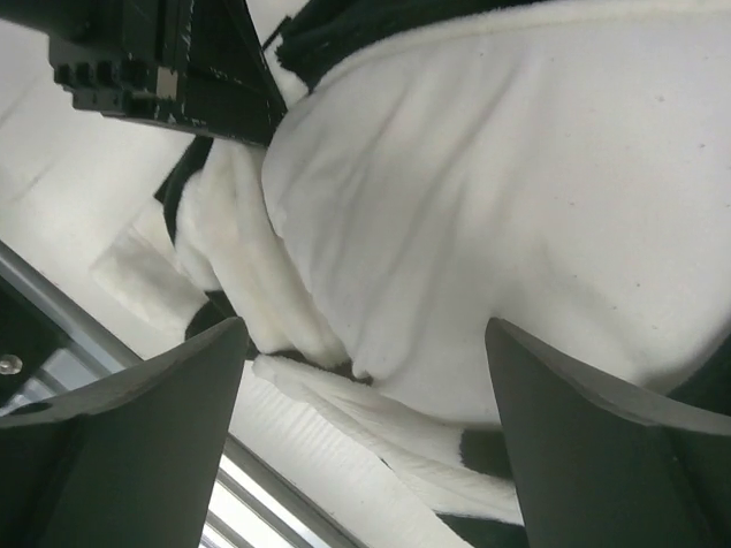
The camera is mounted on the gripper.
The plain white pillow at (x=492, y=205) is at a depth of 15.6 centimetres.
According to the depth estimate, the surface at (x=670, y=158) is 13.7 centimetres from the camera.
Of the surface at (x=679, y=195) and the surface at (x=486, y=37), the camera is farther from the surface at (x=486, y=37).
